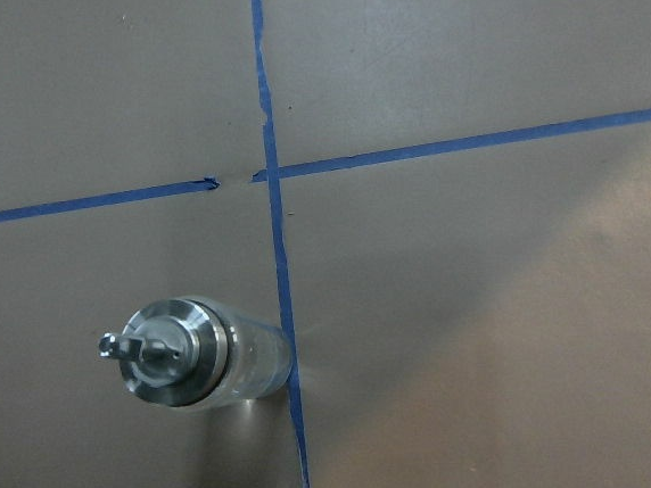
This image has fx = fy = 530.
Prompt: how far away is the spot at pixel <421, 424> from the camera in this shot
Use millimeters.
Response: 390 mm.

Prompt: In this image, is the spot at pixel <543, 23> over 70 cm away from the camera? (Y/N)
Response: N.

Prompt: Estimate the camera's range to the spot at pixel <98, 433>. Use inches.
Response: 16.2 in.

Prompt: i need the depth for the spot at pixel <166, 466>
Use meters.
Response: 0.400 m.

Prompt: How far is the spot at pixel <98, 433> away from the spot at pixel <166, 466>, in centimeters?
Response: 6.2 cm.

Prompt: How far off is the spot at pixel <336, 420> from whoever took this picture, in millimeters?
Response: 396 mm.

